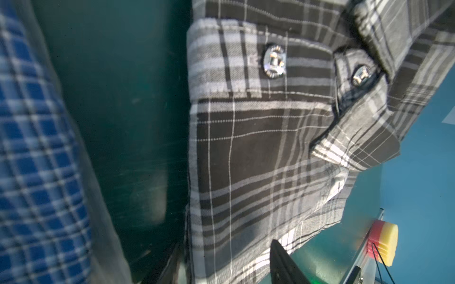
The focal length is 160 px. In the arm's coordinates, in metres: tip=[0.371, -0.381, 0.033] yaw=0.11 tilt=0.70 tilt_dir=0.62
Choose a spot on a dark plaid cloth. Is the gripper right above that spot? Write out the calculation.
Dark plaid cloth: pixel (286, 135)
Spot straight below the gripper: (226, 233)
Gap right in the image ≈ 0.038 m
Gap up in the image ≈ 0.053 m
Image right, in the arm's axes = (cos(yaw), sin(yaw)) = (cos(0.11), sin(0.11)) = (0.994, 0.110)
Image up, in the arm's axes = (-sin(yaw), cos(yaw)) = (-0.110, 0.994)
Move = gap right × image right + gap up × image up = 0.038 × (0.994, 0.110) + 0.053 × (-0.110, 0.994) = (0.032, 0.057) m
New position = tip + move = (0.371, -0.381) + (0.032, 0.057) = (0.403, -0.324) m
Distance to move = √(0.032² + 0.057²) = 0.065 m
Lined up (within 0.02 m)? 0.065 ≥ 0.02, so no
